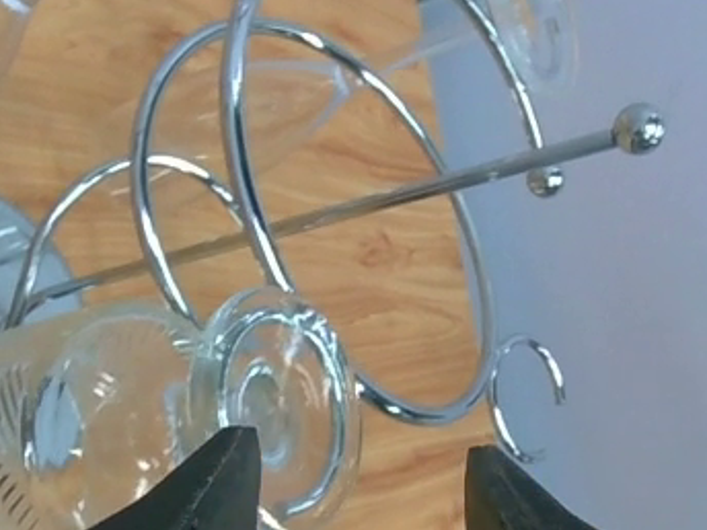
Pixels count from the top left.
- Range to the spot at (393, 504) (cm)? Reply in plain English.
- The camera sees the spot at (393, 504) at a depth of 66.0 cm.
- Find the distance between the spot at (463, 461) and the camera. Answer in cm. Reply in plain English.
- The photo places the spot at (463, 461) at a depth of 76.4 cm.
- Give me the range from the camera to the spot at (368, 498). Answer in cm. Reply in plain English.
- The spot at (368, 498) has a depth from the camera of 63.3 cm.
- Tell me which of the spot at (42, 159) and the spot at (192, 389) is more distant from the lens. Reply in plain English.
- When the spot at (42, 159) and the spot at (192, 389) are compared by camera distance, the farther is the spot at (42, 159).
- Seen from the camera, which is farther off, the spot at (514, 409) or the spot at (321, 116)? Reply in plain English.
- For the spot at (514, 409) versus the spot at (321, 116), the deeper object is the spot at (514, 409).
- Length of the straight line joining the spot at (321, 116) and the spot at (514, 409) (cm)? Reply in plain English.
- From the spot at (321, 116) to the spot at (514, 409) it is 58.3 cm.
